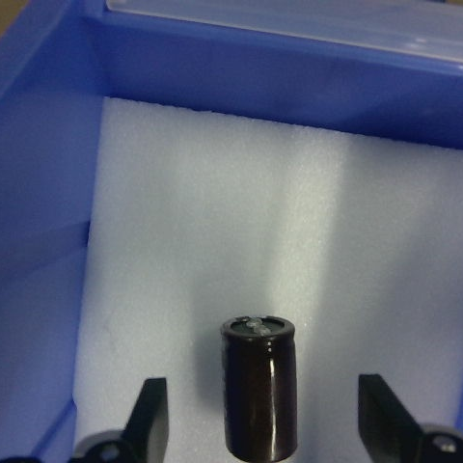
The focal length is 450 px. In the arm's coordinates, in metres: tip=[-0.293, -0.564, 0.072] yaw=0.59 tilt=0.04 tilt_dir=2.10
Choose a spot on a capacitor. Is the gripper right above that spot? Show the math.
Capacitor: pixel (258, 400)
Going straight down, the gripper lands at: (258, 375)
Offset right in the picture ≈ 0.001 m
Offset up in the picture ≈ -0.010 m
Picture right, in the arm's axes = (cos(yaw), sin(yaw)) = (cos(0.59), sin(0.59)) = (0.831, 0.556)
Picture up, in the arm's axes = (-sin(yaw), cos(yaw)) = (-0.556, 0.831)
Move = offset right × picture right + offset up × picture up = 0.001 × (0.831, 0.556) + (-0.010) × (-0.556, 0.831) = (0.006, -0.008) m
Goal = tip + move = (-0.293, -0.564) + (0.006, -0.008) = (-0.287, -0.572) m
Length of the move = √(0.006² + (-0.008)²) = 0.010 m
Lined up (within 0.02 m)? 0.010 < 0.02, so yes
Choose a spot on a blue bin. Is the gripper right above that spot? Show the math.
Blue bin: pixel (3, 241)
Going straight down, the gripper lands at: (258, 375)
Offset right in the picture ≈ -0.077 m
Offset up in the picture ≈ 0.059 m
Picture right, in the arm's axes = (cos(yaw), sin(yaw)) = (cos(0.59), sin(0.59)) = (0.831, 0.556)
Picture up, in the arm's axes = (-sin(yaw), cos(yaw)) = (-0.556, 0.831)
Move = offset right × picture right + offset up × picture up = -0.077 × (0.831, 0.556) + 0.059 × (-0.556, 0.831) = (-0.097, 0.006) m
Goal = tip + move = (-0.293, -0.564) + (-0.097, 0.006) = (-0.390, -0.558) m
Length of the move = √((-0.097)² + 0.006²) = 0.097 m
Lined up (within 0.02 m)? 0.097 ≥ 0.02, so no
